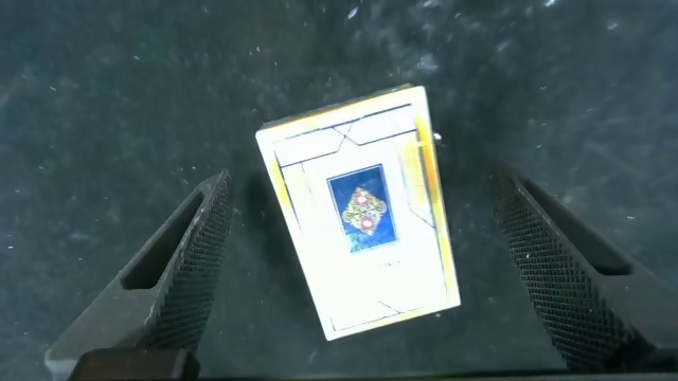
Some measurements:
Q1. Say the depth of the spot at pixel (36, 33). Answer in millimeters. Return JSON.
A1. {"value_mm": 119}

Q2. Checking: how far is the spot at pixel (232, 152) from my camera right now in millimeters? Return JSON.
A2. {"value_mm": 137}

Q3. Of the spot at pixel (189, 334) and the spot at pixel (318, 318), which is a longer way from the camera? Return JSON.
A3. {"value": "spot at pixel (318, 318)"}

